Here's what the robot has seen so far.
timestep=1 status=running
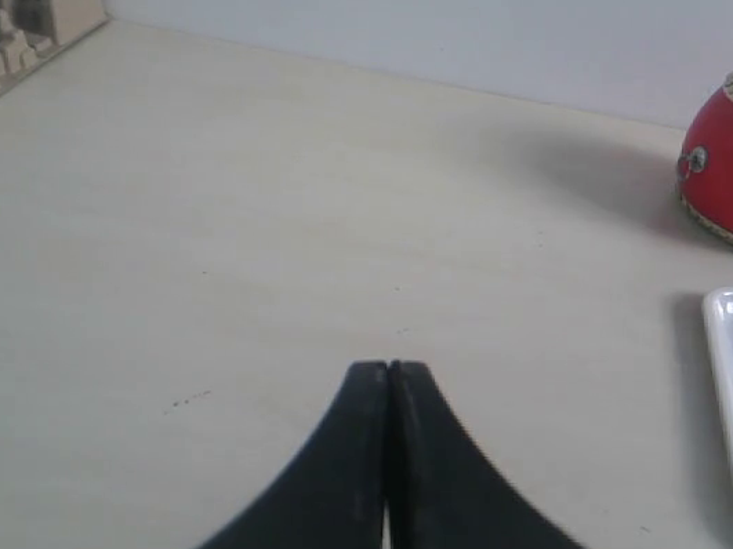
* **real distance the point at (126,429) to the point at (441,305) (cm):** 18.4
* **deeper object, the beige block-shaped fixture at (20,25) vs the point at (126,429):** beige block-shaped fixture at (20,25)
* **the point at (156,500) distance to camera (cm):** 29.1
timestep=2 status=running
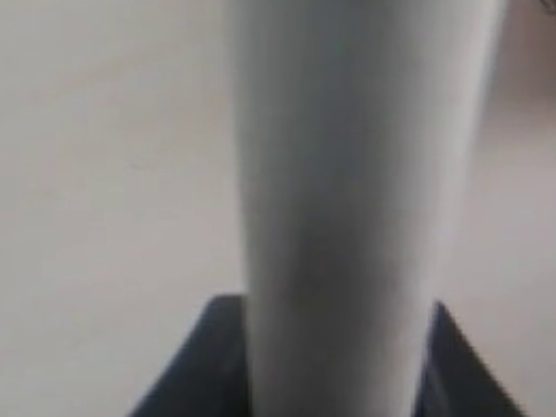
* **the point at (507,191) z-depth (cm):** 40.6
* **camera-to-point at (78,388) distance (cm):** 41.7
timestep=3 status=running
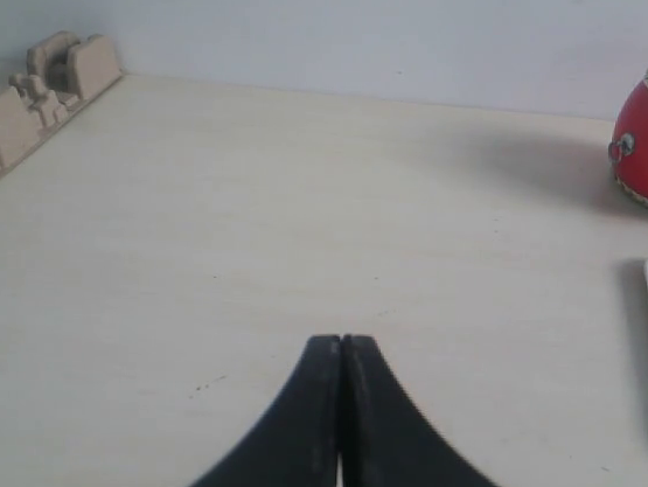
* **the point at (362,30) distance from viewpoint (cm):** 62.7
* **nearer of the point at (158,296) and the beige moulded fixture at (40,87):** point at (158,296)
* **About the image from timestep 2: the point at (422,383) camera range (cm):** 9.6
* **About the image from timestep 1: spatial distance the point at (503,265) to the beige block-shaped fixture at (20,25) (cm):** 46.0
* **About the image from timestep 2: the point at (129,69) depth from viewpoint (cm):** 46.9
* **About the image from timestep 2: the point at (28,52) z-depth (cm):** 48.6
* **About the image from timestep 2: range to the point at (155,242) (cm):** 43.4
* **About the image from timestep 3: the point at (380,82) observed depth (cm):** 65.9
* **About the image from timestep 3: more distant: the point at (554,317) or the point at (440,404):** point at (554,317)
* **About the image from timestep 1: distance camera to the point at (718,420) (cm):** 36.3
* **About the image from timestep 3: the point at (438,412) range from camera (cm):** 32.2
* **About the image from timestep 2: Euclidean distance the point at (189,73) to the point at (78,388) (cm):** 13.9
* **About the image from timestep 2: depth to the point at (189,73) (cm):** 46.1
